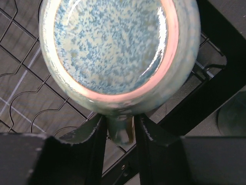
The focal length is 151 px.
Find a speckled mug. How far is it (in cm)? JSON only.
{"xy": [115, 50], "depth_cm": 8.1}
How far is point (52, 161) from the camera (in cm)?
4.1
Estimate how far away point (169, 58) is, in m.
0.079
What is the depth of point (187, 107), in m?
0.161
